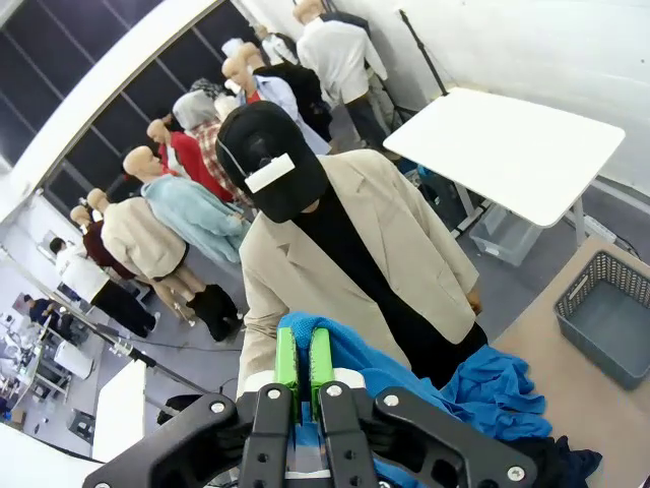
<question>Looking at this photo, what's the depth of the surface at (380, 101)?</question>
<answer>3228 millimeters or so.</answer>
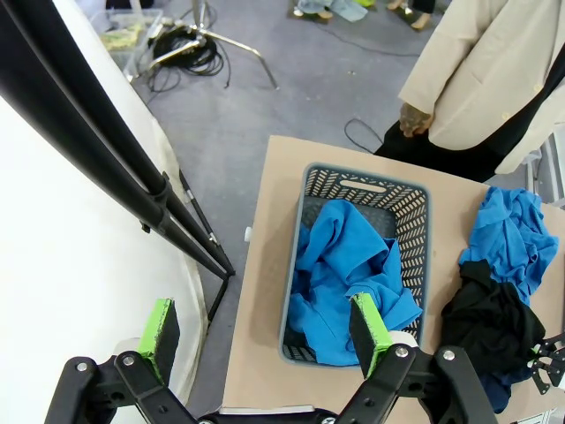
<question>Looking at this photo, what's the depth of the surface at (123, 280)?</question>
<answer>649 millimeters or so.</answer>
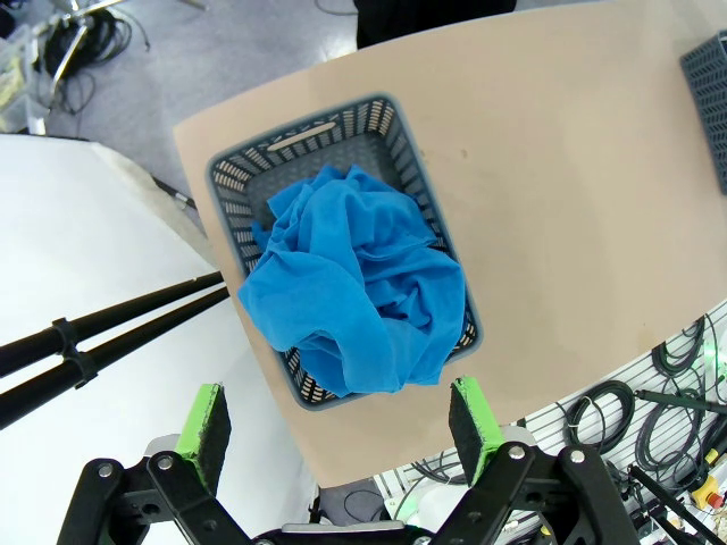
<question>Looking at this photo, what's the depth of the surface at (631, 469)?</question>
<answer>724 millimeters or so.</answer>
